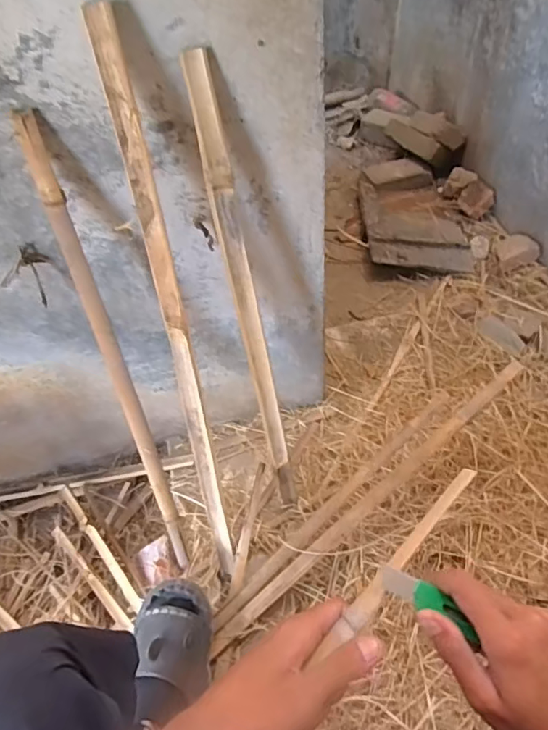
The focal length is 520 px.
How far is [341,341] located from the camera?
1.278 metres

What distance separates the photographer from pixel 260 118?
0.655 meters

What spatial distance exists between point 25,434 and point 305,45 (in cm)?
85.2

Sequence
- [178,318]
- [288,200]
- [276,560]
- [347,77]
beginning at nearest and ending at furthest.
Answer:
[178,318], [288,200], [276,560], [347,77]

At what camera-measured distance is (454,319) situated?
1.285 meters

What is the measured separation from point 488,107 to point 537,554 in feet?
4.033

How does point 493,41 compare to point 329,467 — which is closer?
point 329,467

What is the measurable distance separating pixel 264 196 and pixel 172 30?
0.243m

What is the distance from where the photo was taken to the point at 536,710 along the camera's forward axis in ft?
1.127

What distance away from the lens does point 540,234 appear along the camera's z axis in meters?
1.364

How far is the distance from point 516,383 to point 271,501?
609mm

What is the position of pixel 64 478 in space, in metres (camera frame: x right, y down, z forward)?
(-0.448, 0.242, 1.101)

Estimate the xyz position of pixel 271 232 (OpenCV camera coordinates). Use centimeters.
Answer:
(-0.4, -20.4, 79.6)

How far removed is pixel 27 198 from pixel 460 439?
873 mm

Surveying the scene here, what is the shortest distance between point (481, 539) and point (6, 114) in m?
0.952

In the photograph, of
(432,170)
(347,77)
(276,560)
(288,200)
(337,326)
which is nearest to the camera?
(288,200)

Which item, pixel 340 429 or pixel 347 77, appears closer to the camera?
pixel 340 429

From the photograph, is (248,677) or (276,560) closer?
(248,677)

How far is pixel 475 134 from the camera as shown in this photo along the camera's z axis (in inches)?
62.24

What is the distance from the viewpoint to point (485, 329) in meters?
1.248

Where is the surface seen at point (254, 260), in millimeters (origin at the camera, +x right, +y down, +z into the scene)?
(-32, -168, 825)

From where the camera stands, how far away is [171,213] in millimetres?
720

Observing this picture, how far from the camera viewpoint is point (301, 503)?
3.254 ft
